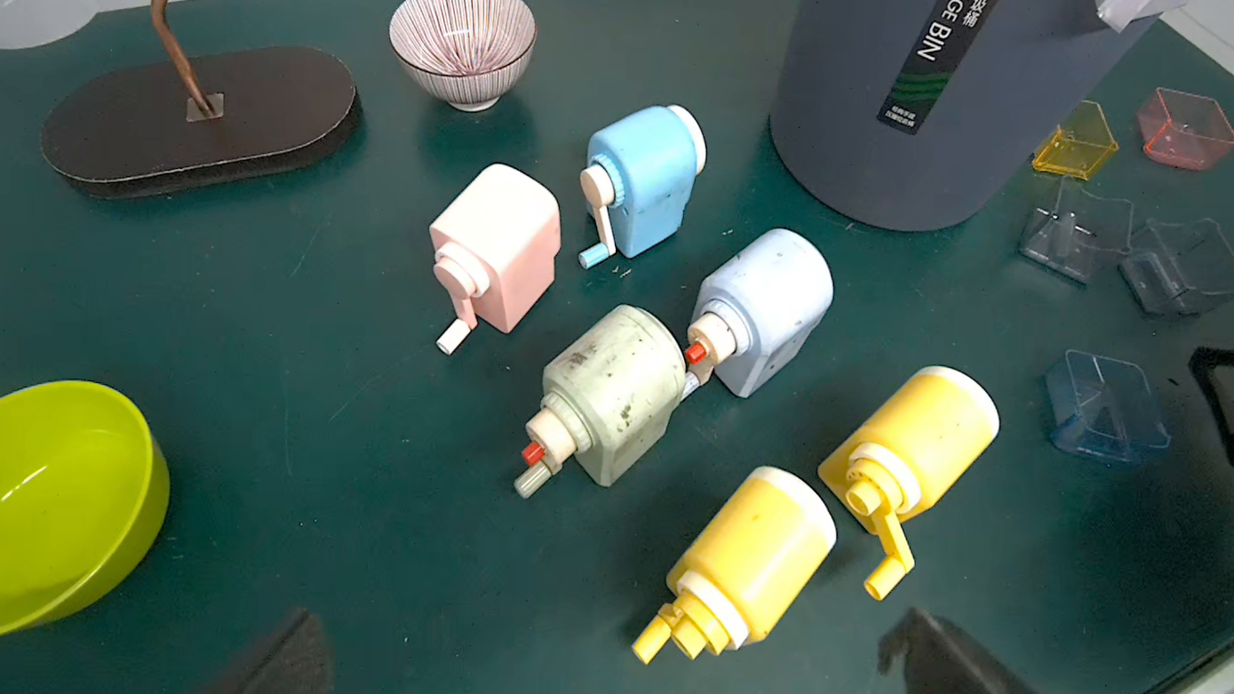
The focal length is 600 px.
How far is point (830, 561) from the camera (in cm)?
33.7
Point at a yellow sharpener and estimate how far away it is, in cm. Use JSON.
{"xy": [754, 556], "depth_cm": 25.5}
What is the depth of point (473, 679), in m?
0.298
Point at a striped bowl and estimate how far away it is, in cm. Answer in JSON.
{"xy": [464, 30], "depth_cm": 50.5}
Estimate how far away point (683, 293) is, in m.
0.422
